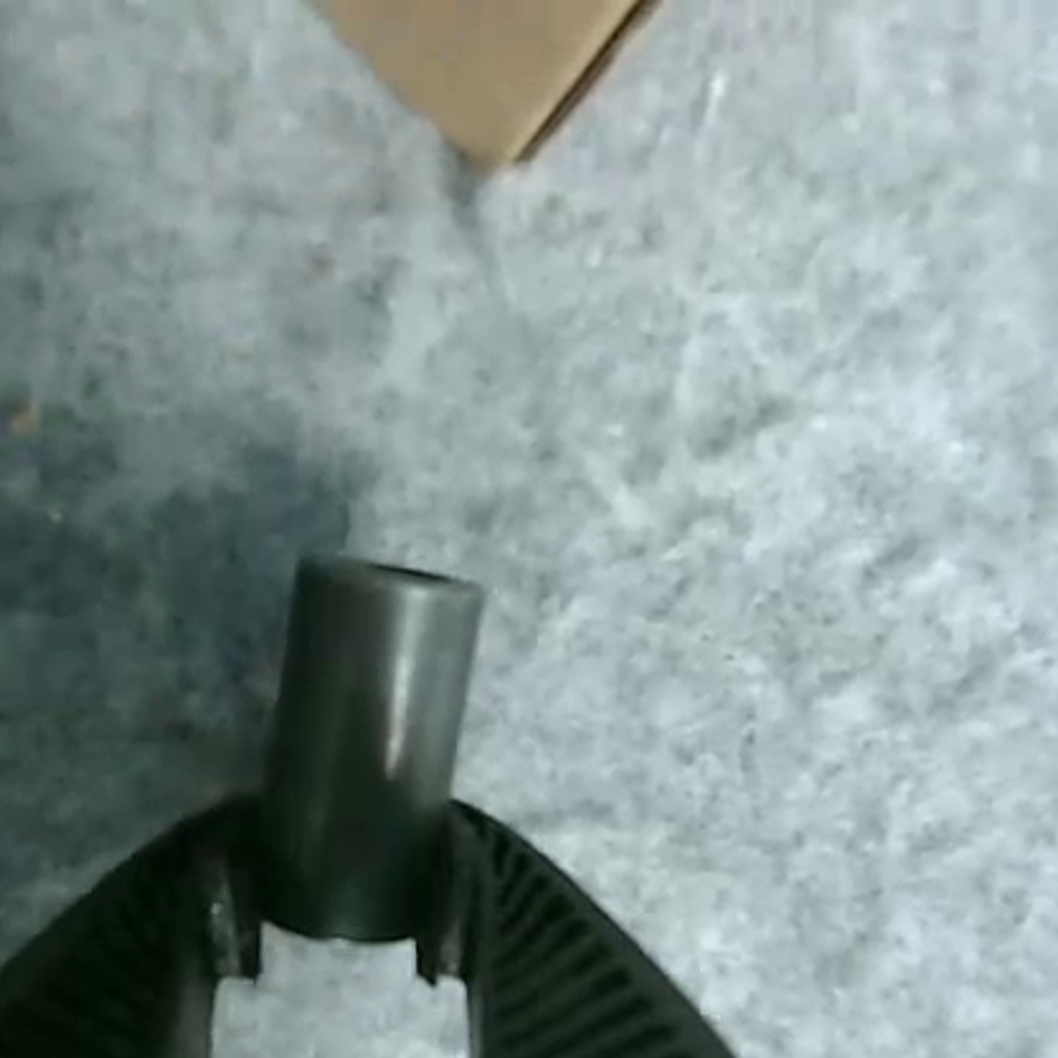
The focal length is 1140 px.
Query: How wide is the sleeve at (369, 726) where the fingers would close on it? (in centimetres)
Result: I'd say 1.8cm.
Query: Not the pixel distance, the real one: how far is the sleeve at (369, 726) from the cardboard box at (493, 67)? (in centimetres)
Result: Looks like 7.7cm.
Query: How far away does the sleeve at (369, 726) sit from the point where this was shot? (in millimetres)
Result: I'd estimate 111mm.
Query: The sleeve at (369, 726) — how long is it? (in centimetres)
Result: That's around 3.7cm.
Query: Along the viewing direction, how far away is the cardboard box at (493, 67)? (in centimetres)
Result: That's 13.1cm.
